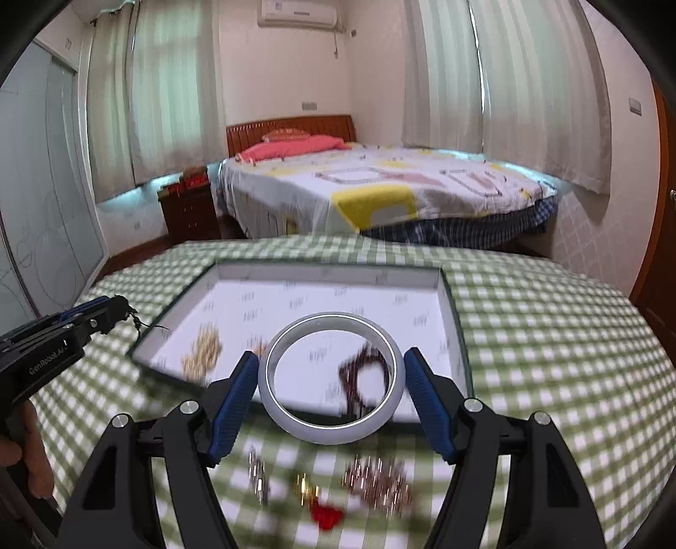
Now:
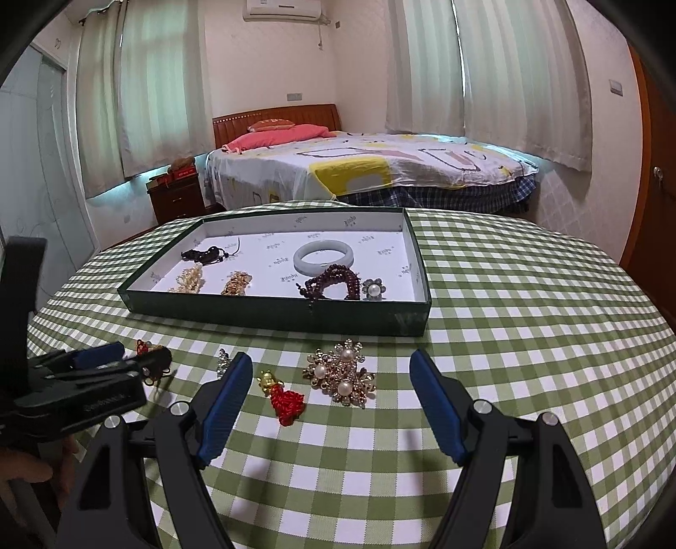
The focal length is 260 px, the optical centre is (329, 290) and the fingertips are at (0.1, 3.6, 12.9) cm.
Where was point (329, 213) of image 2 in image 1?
[358, 268]
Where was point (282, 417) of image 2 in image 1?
[322, 526]
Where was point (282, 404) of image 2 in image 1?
[322, 519]
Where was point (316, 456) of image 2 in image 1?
out of view
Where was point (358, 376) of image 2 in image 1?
[397, 489]
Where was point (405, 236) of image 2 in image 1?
[441, 300]
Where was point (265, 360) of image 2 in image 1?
[299, 463]
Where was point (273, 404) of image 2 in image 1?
[312, 516]
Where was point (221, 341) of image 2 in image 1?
[248, 435]
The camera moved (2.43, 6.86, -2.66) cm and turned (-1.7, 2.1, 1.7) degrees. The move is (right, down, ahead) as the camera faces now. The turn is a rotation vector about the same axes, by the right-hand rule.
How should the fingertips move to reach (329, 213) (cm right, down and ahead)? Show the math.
Match in image 1: (358, 268)
Lens distortion: small
Without the rotation = (358, 268) rotated by (1.7, -2.1, -1.7) degrees = (348, 260)
Parallax in y = 260 - 213 = 47 px
Pixels from centre = 260 - 290 = -30 px
Depth = (focal length * move down - pixels from centre * move ahead) / parallax = (260 * 6.86 - (-30) * (-2.66)) / 47 = (1783.6 - 79.8) / 47 = 1703.8 / 47 = 36.3 cm
Right of the camera ~ 0.0 cm
Down from the camera ~ -11.0 cm
From the fingertips = (right, down, depth) - fingertips = (0.0, -11.0, 36.3) - (0.1, 3.6, 12.9) = (-0.1, -14.6, 23.4) cm
Between the fingers? no
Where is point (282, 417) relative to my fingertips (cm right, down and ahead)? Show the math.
Match in image 1: (322, 526)
Lens distortion: too large to triangulate
Depth by eye ~ 14.2 cm
Right of the camera ~ -2.8 cm
Down from the camera ~ 7.7 cm
From the fingertips = (right, down, depth) - fingertips = (-2.8, 7.7, 14.2) - (0.1, 3.6, 12.9) = (-2.9, 4.1, 1.3) cm
Between the fingers? no
